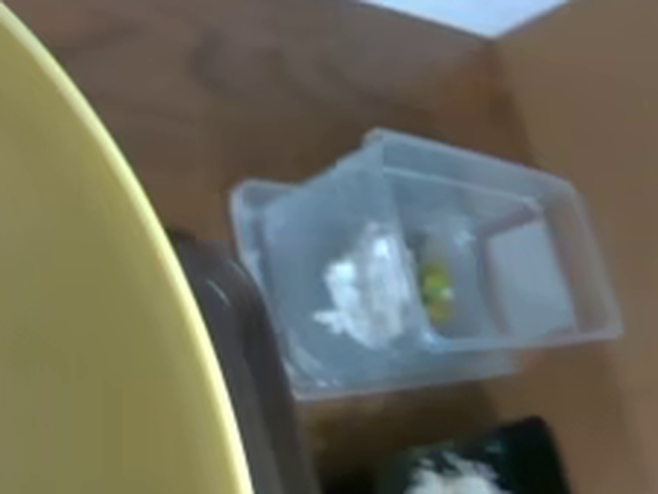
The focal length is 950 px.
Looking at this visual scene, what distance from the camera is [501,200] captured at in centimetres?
76.6

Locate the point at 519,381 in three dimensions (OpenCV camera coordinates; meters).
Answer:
(0.162, 0.117, 0.840)

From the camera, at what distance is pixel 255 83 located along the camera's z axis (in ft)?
2.164

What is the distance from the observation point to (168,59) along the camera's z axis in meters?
0.590

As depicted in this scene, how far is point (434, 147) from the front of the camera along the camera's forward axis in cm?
60.8

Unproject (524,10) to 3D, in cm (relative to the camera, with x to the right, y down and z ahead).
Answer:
(20.4, -25.0, 102.5)

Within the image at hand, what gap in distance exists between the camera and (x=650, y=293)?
1010 millimetres

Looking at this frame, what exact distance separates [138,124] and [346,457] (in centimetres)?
24.1

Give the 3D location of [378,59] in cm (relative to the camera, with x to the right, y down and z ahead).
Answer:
(4.1, -16.3, 83.4)

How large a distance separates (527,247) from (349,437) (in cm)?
27.5

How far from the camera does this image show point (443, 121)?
35.38 inches

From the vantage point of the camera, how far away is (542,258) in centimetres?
79.6

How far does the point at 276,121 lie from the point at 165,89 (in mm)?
108

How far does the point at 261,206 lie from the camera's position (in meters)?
0.601

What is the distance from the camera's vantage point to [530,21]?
3.457 feet
